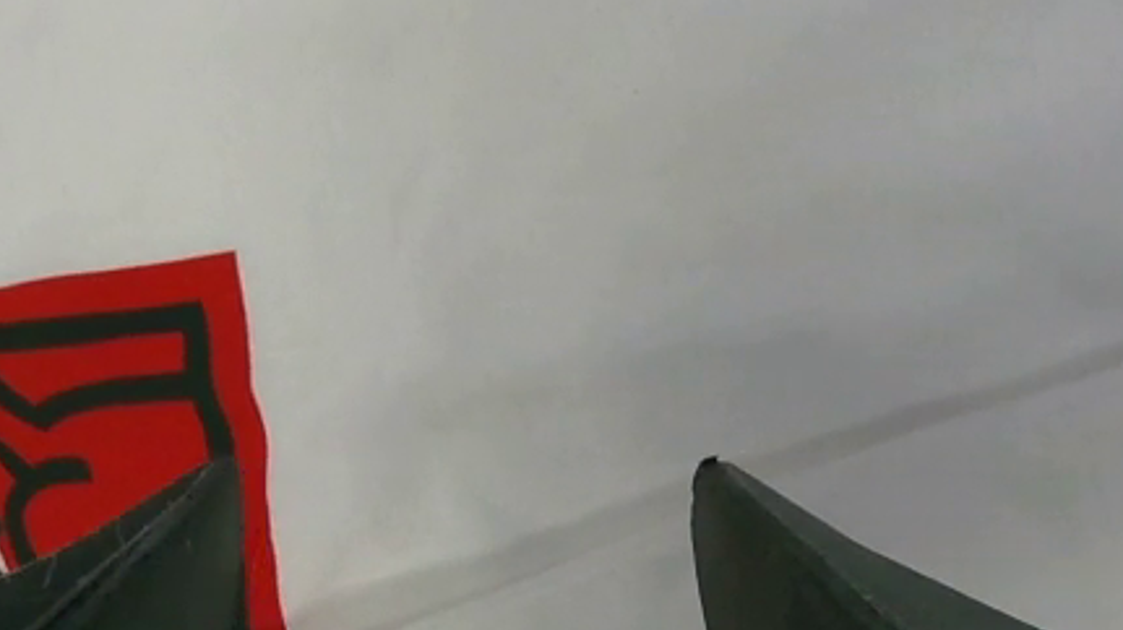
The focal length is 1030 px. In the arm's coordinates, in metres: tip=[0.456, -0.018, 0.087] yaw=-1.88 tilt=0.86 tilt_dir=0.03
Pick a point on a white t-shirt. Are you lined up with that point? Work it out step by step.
White t-shirt: pixel (501, 126)
Spot straight below the gripper: (591, 423)
Offset right in the picture: about -0.019 m
Offset up in the picture: about 0.062 m
Picture right, in the arm's axes = (cos(yaw), sin(yaw)) = (cos(-1.88), sin(-1.88)) = (-0.304, -0.953)
Picture up, in the arm's axes = (-sin(yaw), cos(yaw)) = (0.953, -0.304)
Move = offset right * picture right + offset up * picture up = -0.019 * (-0.304, -0.953) + 0.062 * (0.953, -0.304) = (0.065, -0.001) m
New position = tip + move = (0.456, -0.018) + (0.065, -0.001) = (0.521, -0.019) m
Distance to move = sqrt(0.065^2 + (-0.001)^2) = 0.065 m
Lined up (within 0.02 m)? 0.065 >= 0.02, so no
